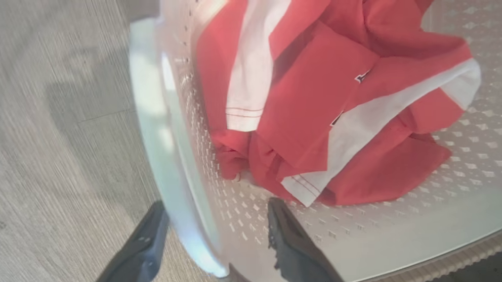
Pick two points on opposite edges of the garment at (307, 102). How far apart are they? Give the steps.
Real span ≈ 19.1 cm
Edges: (205, 102), (469, 102)
Span in the image = 469 - 205 = 264 px
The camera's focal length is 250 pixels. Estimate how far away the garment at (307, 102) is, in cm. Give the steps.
Distance = focal length × real span / span in the image = 250 × 19.1 / 264 = 18.1 cm
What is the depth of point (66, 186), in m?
0.26
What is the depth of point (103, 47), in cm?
21.2
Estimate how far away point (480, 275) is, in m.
0.32
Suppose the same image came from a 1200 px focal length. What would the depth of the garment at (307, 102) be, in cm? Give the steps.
Distance = focal length × real span / span in the image = 1200 × 19.1 / 264 = 86.8 cm
